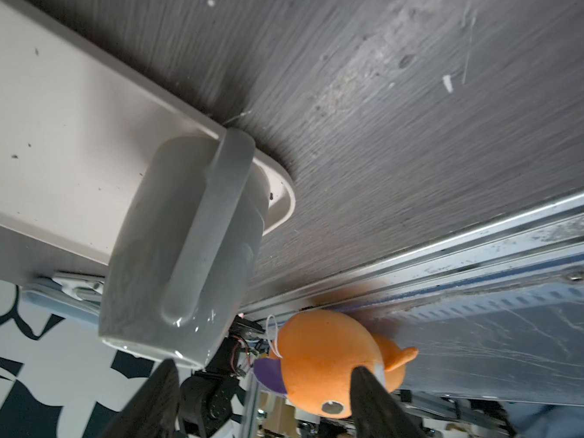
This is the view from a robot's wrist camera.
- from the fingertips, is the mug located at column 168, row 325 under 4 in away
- Yes.
